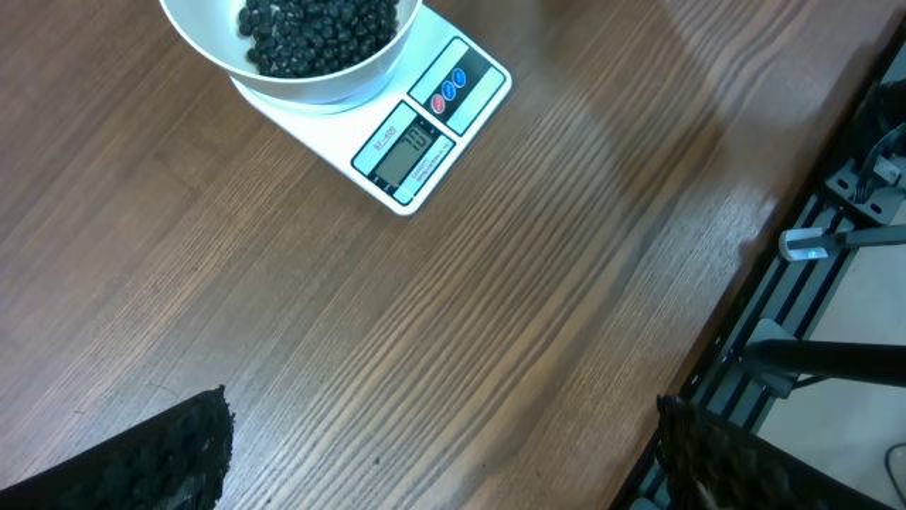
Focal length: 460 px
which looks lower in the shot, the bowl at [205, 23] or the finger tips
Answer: the finger tips
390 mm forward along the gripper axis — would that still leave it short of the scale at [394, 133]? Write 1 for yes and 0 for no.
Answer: 0
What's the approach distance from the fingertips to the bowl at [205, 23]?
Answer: approximately 26.8 cm
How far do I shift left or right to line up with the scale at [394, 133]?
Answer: left: 4.7 cm
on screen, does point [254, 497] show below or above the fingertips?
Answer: below
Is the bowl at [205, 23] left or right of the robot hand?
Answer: left
